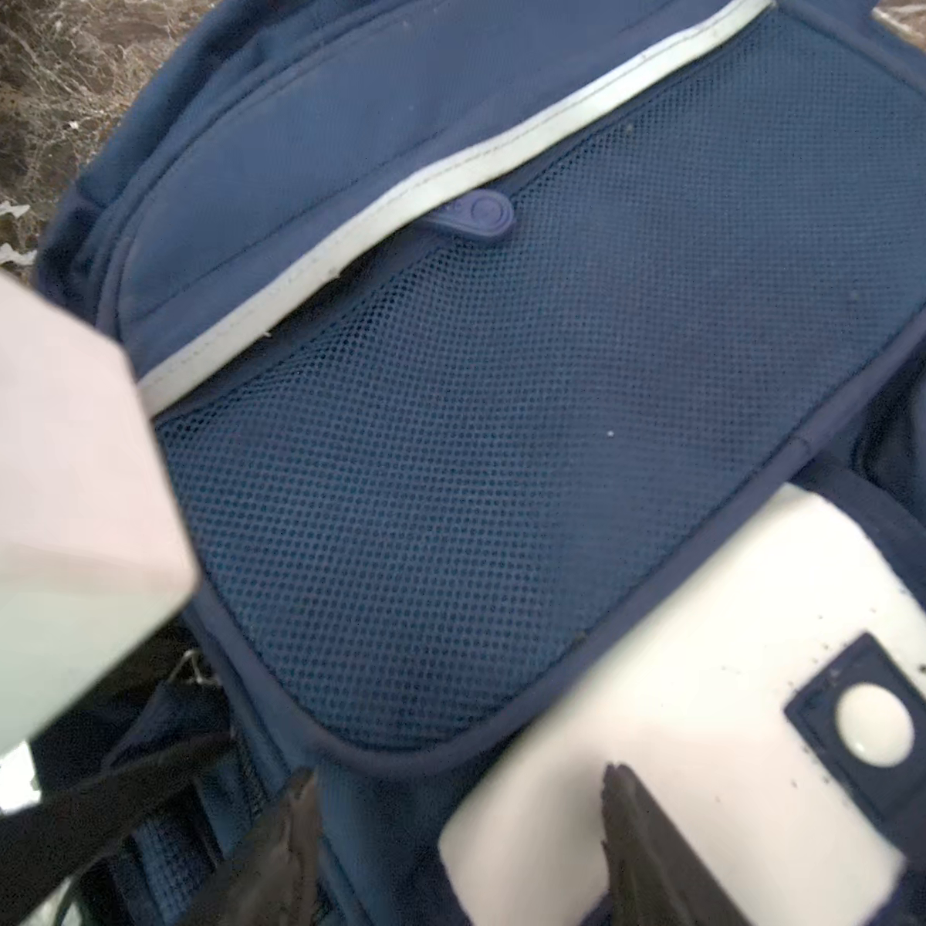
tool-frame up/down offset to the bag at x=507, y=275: Up by 3 inches.
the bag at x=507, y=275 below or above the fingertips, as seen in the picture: Above.
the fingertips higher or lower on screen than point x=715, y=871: Higher.
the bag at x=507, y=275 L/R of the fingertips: Right.
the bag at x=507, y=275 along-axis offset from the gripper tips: 3 inches.
